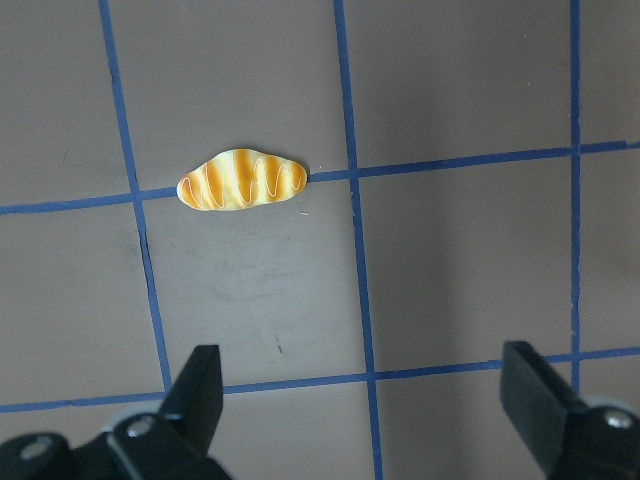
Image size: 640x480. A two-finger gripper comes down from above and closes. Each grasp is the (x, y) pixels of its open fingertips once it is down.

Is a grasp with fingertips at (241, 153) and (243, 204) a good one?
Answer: No

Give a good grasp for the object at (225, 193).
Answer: [[234, 140], [249, 216]]

